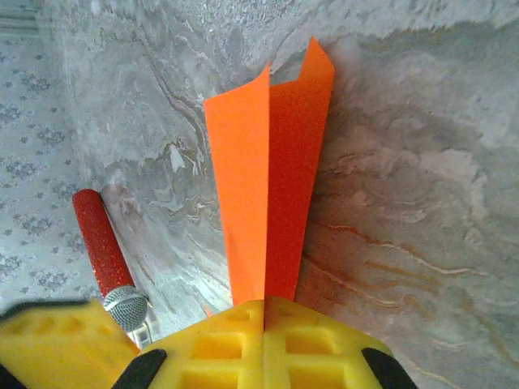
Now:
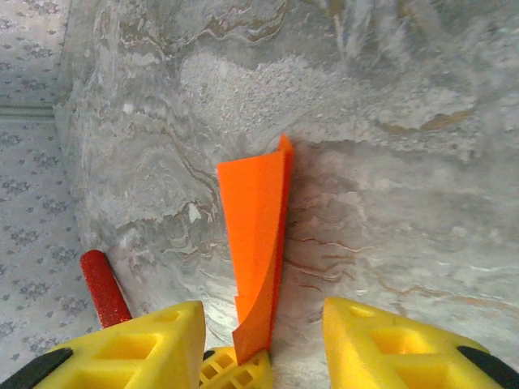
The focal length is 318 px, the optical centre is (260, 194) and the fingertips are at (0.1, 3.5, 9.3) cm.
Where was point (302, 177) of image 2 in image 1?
[343, 111]
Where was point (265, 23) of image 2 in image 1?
out of view
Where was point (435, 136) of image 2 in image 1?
out of view
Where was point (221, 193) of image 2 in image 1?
[208, 136]
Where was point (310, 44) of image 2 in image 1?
out of view
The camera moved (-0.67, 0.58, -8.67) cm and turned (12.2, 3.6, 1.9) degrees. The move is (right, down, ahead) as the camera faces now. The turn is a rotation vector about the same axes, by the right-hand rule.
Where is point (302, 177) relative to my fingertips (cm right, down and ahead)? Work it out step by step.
Same point in image 1: (343, 111)
Lens distortion: small
Without the rotation = (343, 111) rotated by (-12.2, -3.6, -1.9) degrees = (318, 179)
Disparity in x = 318 - 302 = 16 px
Pixels from centre = 318 - 260 = 58 px
Depth = (focal length × move right - pixels from centre × move ahead) / disparity = (318 × (-0.67) - 58 × (-8.67)) / 16 = (-213.06 - (-502.86)) / 16 = 289.8 / 16 = 18.1 cm
Right of the camera = (x - centre x) × depth / focal length = (302 - 260) × 18.1 / 318 = 2.4 cm
Down from the camera = (y - centre y) × depth / focal length = (177 - 194) × 18.1 / 318 = -1.0 cm
From the fingertips = (right, down, depth) - fingertips = (2.4, -1.0, 18.1) - (0.1, 3.5, 9.3) = (2.3, -4.5, 8.8) cm
Would closing now pinch that exact spot? no
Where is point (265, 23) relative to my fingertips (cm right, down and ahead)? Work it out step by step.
Same point in image 1: out of view, so can't triangulate
Estimated depth ≈ 19.0 cm
Right of the camera ≈ 0.3 cm
Down from the camera ≈ -10.4 cm
From the fingertips = (right, down, depth) - fingertips = (0.3, -10.4, 19.0) - (0.1, 3.5, 9.3) = (0.2, -13.9, 9.7) cm
Would closing now pinch that exact spot? no
